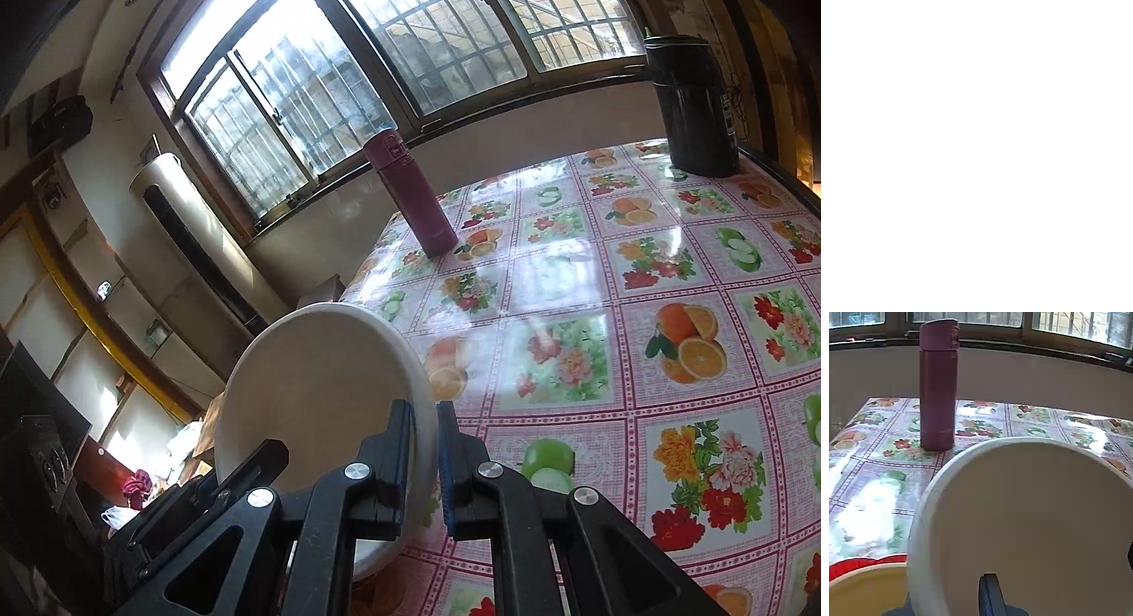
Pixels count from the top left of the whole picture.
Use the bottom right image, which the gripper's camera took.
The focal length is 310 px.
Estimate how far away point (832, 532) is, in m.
0.34
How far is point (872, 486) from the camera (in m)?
0.43
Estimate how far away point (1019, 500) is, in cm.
15.3
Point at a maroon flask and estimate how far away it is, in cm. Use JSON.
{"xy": [938, 386], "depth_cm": 47.8}
